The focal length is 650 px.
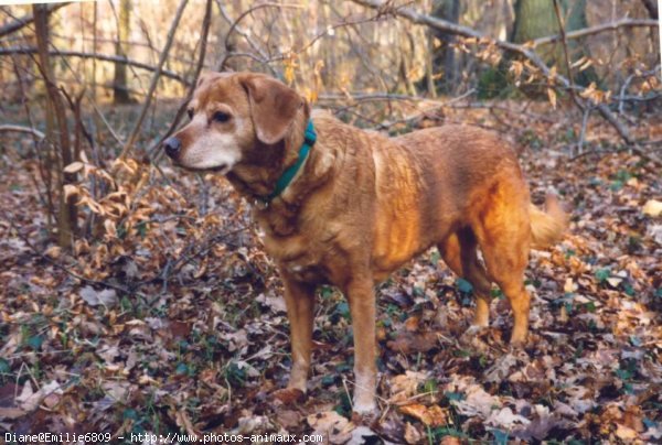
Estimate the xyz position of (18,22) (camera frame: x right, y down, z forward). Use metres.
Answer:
(-2.38, -1.52, 4.98)

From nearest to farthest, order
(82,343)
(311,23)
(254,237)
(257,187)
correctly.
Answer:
(257,187) < (82,343) < (254,237) < (311,23)

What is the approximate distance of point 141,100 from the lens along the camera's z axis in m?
5.95

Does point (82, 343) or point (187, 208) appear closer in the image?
point (82, 343)

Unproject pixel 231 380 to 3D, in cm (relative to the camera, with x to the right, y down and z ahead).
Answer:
(-55, 87, 358)

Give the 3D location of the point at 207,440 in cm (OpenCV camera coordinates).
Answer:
(-55, 98, 294)

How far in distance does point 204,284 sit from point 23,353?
1.35 meters

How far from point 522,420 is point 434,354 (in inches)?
38.3

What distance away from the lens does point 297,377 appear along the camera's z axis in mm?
3529

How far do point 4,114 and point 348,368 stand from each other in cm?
521

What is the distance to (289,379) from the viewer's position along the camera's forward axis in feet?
11.8

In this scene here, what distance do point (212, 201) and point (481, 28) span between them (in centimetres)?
611

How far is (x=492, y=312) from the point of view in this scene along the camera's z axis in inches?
186

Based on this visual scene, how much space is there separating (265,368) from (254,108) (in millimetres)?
1561

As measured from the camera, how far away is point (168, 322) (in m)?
4.24

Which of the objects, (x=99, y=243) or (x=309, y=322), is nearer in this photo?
(x=309, y=322)

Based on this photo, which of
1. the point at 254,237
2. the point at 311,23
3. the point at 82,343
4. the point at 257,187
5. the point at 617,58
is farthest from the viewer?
the point at 617,58

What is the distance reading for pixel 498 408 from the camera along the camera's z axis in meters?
3.16

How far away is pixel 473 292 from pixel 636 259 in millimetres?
1597

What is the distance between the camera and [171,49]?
5703 millimetres

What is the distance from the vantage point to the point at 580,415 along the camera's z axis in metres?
3.08

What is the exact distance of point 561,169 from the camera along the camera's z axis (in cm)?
836
